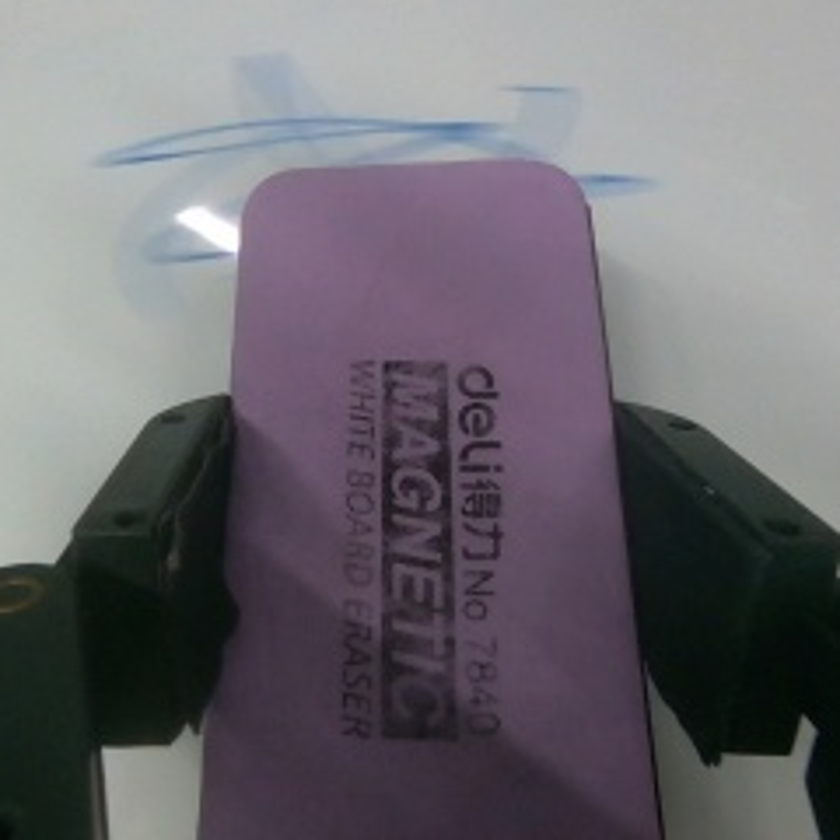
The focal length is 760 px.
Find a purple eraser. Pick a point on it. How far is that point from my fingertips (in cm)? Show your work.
Where the fingertips would meet: at (402, 463), depth: about 11.2 cm
Purple eraser: at (428, 712), depth: about 7.9 cm
Forward = object depth - fingertip depth = 7.9 - 11.2 = -3.3 cm
Right of the fingertips: about 0.0 cm
Down from the fingertips: about 2.4 cm
Straight-line distance = sqrt(forward^2 + right^2 + down^2) = sqrt((-3.3)^2 + 0.0^2 + 2.4^2) = 4.1 cm
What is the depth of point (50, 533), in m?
0.127
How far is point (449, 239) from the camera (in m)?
0.093
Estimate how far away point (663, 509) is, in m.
0.078
